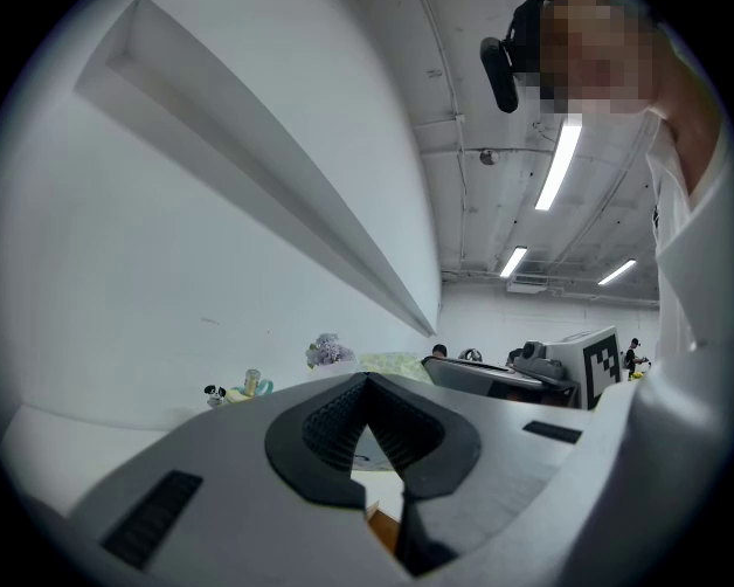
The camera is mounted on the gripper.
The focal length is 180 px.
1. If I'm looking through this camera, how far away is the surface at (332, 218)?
It's 60.9 centimeters away.
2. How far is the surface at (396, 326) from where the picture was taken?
That's 165.0 centimeters.
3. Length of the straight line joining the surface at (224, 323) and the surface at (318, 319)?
35.6 centimeters or so.
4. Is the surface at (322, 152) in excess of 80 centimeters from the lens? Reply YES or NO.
NO
